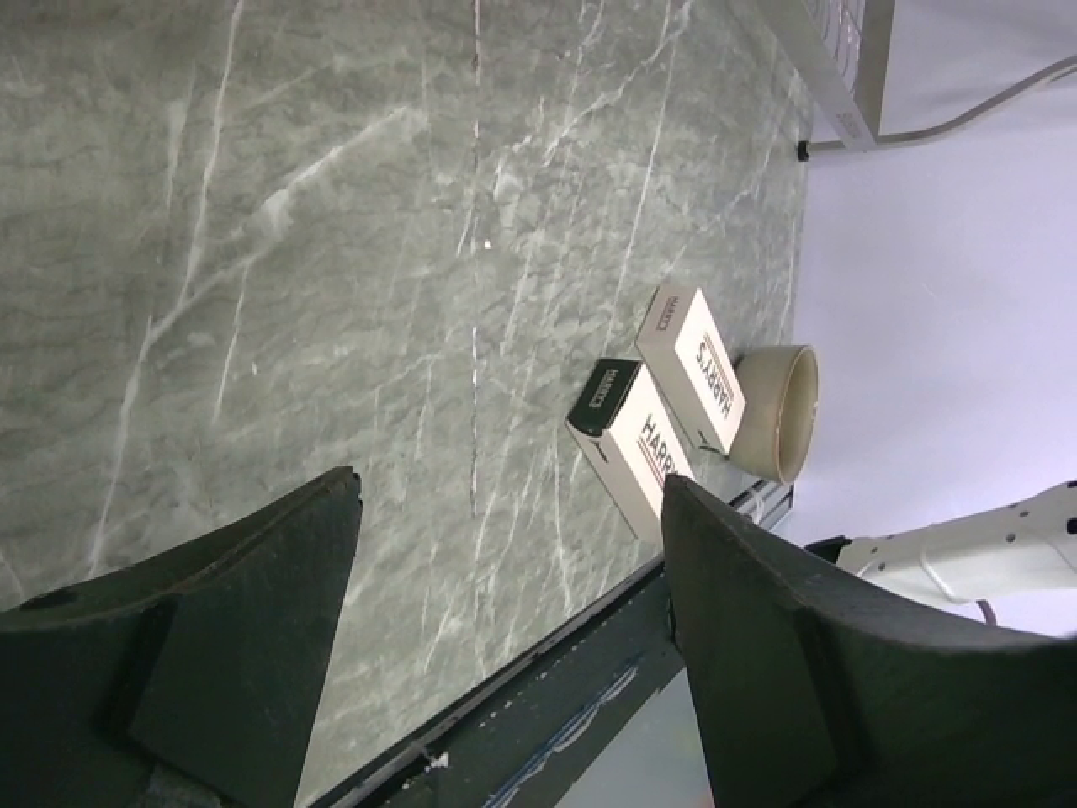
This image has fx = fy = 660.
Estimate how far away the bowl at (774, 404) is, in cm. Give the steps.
Physical span ≈ 13.6 cm
Edge pixels: (769, 481), (780, 345)
Span in the image = √((780 − 769)² + (481 − 345)²) = 136 px
Depth = focal length × physical span / span in the image = 660 × 13.6 / 136 = 66.0 cm
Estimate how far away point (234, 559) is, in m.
0.09
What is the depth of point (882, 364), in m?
0.81
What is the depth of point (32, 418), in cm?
19.3
